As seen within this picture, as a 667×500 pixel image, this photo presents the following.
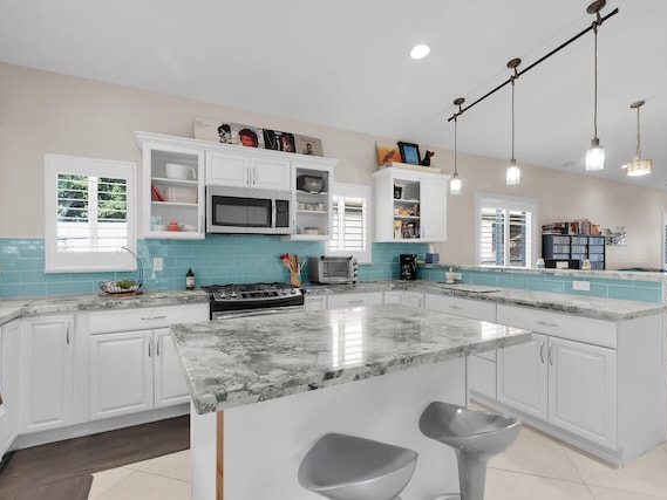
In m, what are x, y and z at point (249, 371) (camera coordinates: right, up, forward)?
(-0.23, -0.33, 0.95)

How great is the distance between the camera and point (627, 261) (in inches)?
281

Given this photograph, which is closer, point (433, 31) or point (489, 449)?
point (489, 449)

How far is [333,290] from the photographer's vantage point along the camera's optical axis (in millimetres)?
3371

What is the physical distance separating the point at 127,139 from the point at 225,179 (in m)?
0.90

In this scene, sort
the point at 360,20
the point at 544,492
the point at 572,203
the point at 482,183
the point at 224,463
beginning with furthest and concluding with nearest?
the point at 572,203 > the point at 482,183 > the point at 360,20 > the point at 544,492 > the point at 224,463

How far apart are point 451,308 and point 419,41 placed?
2.26m

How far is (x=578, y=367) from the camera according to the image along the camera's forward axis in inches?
87.5

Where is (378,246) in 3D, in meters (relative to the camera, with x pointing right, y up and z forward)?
(0.56, 0.04, 4.39)

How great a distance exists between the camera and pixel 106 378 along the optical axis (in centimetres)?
250

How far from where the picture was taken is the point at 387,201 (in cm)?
417

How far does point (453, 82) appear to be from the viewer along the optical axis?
3273 mm

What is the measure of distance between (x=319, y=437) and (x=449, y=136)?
4220 millimetres

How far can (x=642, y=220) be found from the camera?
7.45 metres

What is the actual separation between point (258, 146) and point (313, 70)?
0.91m

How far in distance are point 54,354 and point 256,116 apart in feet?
8.79

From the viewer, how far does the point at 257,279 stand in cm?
365

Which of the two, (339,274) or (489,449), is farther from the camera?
(339,274)

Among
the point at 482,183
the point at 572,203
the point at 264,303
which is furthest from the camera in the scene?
the point at 572,203

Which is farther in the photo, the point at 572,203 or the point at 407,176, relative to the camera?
the point at 572,203

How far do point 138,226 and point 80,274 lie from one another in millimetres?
591

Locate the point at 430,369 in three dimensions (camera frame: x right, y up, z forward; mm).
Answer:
(394, -483, 1412)

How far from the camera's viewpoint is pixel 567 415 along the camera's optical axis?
7.48 ft
